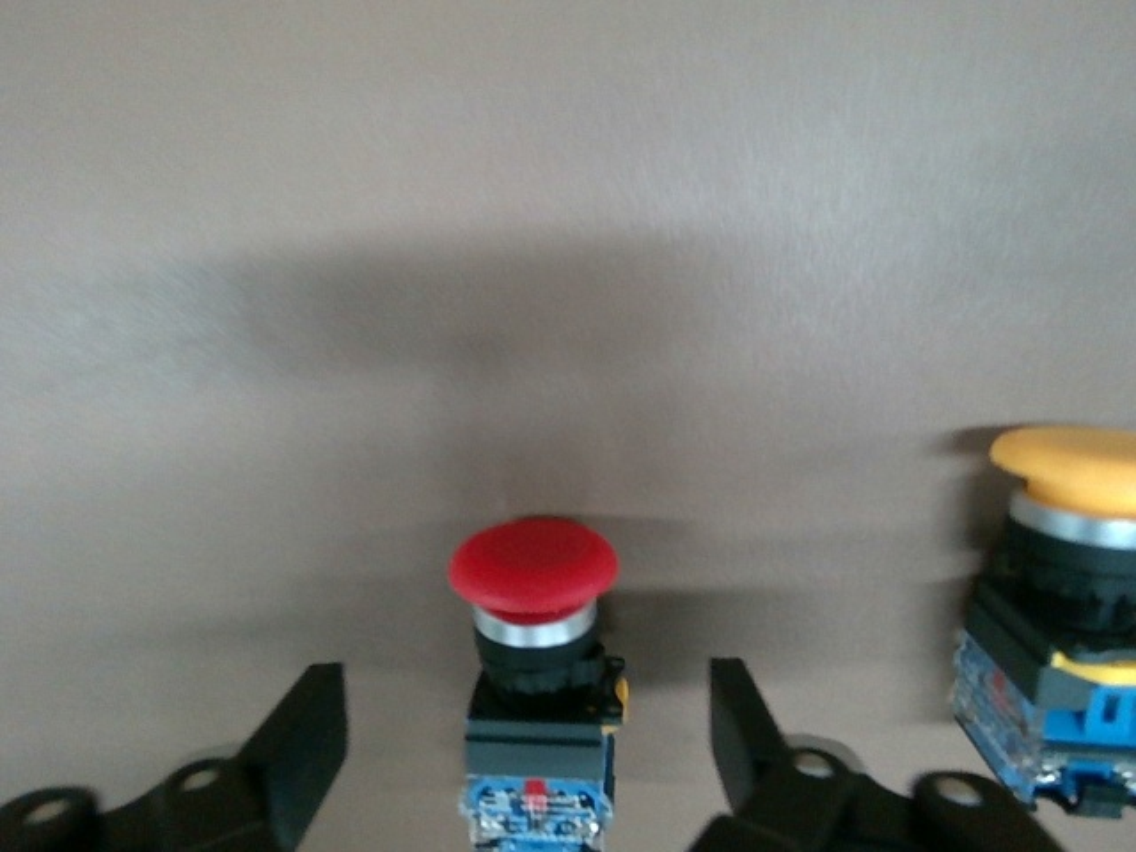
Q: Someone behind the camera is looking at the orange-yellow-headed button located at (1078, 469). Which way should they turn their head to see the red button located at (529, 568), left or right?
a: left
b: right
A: a
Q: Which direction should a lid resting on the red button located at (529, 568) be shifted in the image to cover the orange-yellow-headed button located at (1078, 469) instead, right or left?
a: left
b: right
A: b
